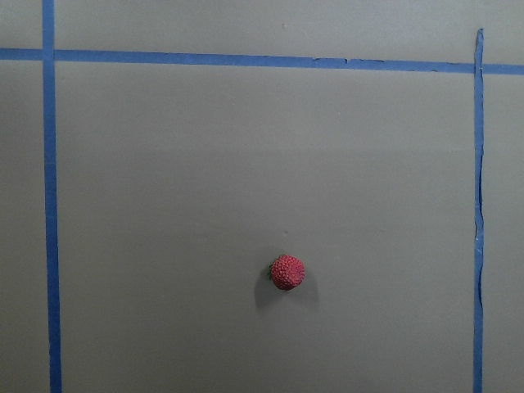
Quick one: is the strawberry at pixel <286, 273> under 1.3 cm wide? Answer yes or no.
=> no
